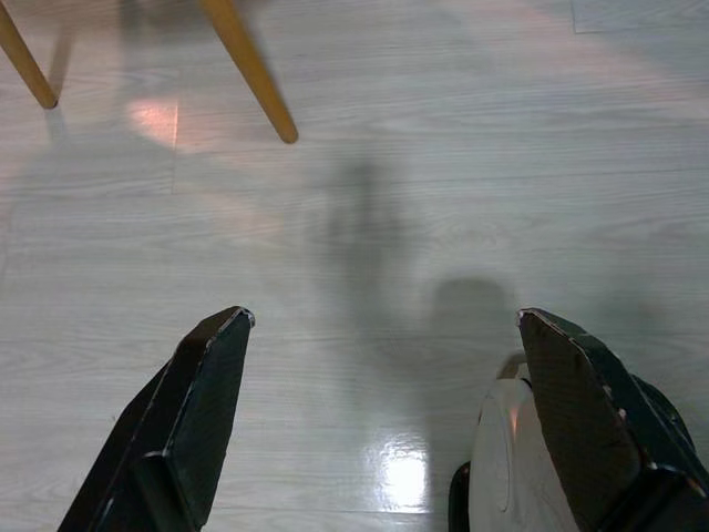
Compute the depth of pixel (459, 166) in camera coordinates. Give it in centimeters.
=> 53.2 cm
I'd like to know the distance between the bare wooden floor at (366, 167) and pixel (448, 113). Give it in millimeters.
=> 118 mm
